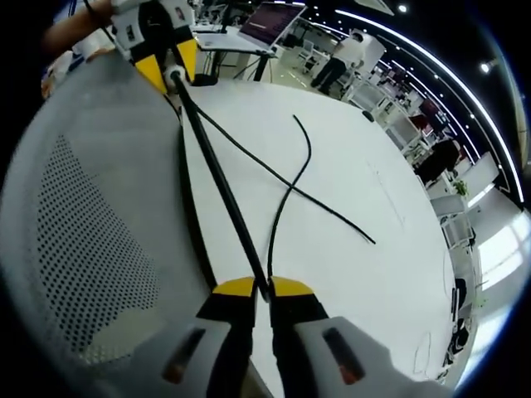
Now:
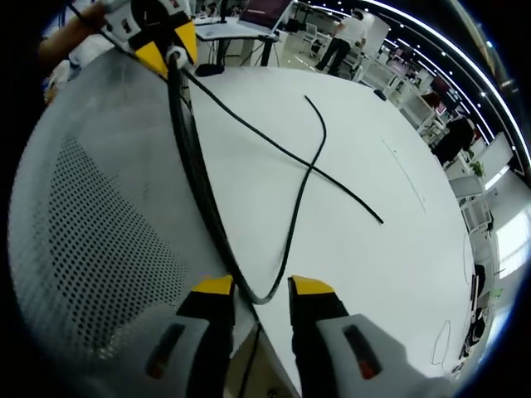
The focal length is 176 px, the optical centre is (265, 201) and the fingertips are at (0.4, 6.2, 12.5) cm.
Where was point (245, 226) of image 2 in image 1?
[223, 240]
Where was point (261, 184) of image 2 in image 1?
[241, 200]
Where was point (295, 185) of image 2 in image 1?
[275, 203]
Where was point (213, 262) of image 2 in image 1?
[192, 272]
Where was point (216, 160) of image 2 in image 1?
[200, 173]
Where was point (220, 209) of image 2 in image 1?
[199, 222]
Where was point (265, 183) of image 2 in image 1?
[245, 199]
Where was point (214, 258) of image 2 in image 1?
[193, 268]
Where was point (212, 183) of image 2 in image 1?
[194, 196]
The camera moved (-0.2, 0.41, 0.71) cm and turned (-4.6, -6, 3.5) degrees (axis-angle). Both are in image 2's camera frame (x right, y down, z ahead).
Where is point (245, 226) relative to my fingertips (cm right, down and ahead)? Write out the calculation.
Match in image 1: (223, 240)
Lens distortion: small
Corrected for the turn = (223, 240) rotated by (4.6, 6, -3.5) degrees = (244, 227)
Shift in x = 244 − 245 = -1 px, too small to triangulate
Estimated depth ≈ 25.9 cm
Right of the camera = (x − centre x) × depth / focal length = (245 − 265) × 25.9 / 176 = -2.9 cm
Down from the camera = (y − centre y) × depth / focal length = (226 − 201) × 25.9 / 176 = 3.7 cm
Offset = (right, down, depth) − fingertips = (-2.9, 3.7, 25.9) − (0.4, 6.2, 12.5) = (-3.3, -2.5, 13.4) cm
Is that point where the fingertips would close? no
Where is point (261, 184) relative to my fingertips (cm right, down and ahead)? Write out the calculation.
Match in image 1: (241, 200)
Lens distortion: small
Corrected for the turn = (241, 200) rotated by (4.6, 6, -3.5) degrees = (259, 187)
Shift in y = 187 − 184 = 3 px, too small to triangulate
Estimated depth ≈ 29.8 cm
Right of the camera = (x − centre x) × depth / focal length = (261 − 265) × 29.8 / 176 = -0.7 cm
Down from the camera = (y − centre y) × depth / focal length = (184 − 201) × 29.8 / 176 = -2.9 cm
Offset = (right, down, depth) − fingertips = (-0.7, -2.9, 29.8) − (0.4, 6.2, 12.5) = (-1.1, -9.1, 17.3) cm
Is that point where the fingertips would close? no
